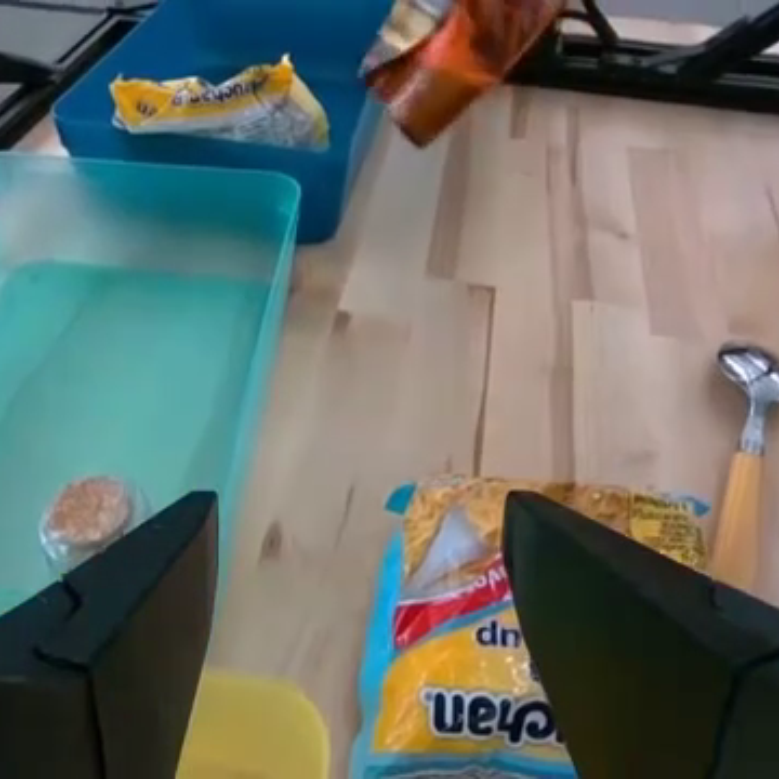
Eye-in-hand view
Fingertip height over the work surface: 17.3 cm
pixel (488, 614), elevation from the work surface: 5.1 cm
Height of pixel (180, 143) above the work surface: 6.3 cm
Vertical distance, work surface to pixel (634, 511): 4.9 cm
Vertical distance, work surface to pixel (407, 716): 4.0 cm
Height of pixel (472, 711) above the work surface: 4.5 cm
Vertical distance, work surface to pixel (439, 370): 0.0 cm
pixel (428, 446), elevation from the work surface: 0.0 cm
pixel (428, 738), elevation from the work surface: 4.0 cm
